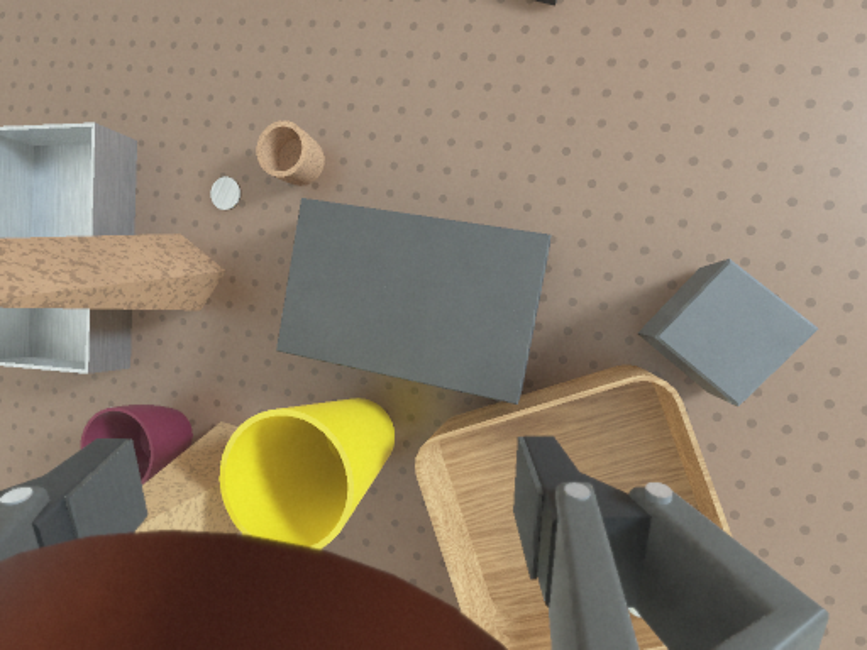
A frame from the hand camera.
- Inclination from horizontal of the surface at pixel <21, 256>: 78°
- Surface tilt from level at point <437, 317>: 0°
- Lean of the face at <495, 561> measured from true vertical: 90°
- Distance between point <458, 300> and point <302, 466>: 139 millimetres
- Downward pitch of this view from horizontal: 77°
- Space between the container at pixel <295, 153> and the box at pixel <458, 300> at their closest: 22 millimetres
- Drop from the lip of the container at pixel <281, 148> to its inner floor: 20 millimetres
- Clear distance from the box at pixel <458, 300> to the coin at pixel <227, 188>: 68 millimetres
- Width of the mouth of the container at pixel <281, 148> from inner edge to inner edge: 28 millimetres
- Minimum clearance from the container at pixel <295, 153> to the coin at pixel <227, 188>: 33 millimetres
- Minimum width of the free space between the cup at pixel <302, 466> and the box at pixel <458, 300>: 21 millimetres
